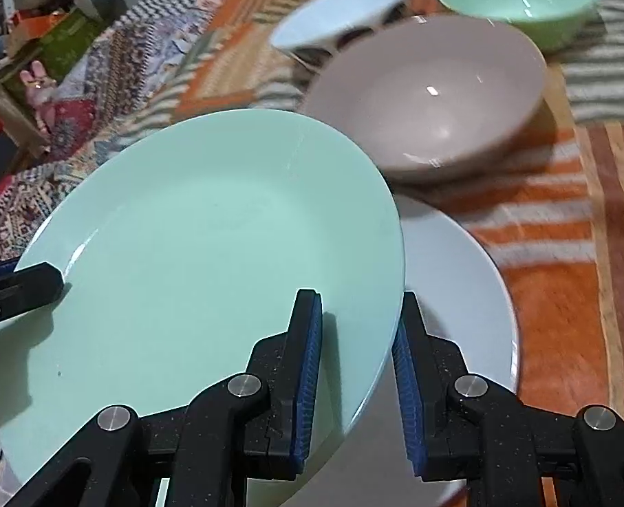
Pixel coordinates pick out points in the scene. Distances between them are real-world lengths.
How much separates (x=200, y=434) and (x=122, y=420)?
0.02 m

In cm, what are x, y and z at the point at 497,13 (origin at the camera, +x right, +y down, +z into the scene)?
(17.6, -22.7, 33.2)

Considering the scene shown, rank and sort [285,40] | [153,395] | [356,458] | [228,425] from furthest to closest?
[285,40]
[356,458]
[153,395]
[228,425]

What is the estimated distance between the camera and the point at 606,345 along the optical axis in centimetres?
18.0

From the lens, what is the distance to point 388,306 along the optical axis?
0.373ft

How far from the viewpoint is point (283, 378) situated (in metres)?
0.09

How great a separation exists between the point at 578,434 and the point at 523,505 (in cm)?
2.3

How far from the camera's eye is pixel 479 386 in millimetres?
80

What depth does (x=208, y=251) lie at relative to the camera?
6.81 inches

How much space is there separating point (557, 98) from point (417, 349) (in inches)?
9.94

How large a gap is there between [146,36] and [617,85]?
104.9 cm

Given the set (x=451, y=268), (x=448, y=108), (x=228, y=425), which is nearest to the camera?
(x=228, y=425)

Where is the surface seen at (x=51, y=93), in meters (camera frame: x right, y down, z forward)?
(-0.732, -0.412, 0.954)

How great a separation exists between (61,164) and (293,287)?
32.64 inches

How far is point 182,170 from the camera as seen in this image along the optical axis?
0.20 m

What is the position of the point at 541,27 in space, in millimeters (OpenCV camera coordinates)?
(167, -164, 247)

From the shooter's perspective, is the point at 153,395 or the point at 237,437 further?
the point at 153,395

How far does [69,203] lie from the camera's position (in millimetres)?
201

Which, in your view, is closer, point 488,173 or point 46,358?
point 46,358

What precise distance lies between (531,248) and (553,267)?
0.02 m

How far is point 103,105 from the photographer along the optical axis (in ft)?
3.12

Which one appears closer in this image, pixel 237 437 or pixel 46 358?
pixel 237 437

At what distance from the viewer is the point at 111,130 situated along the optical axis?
0.86 m
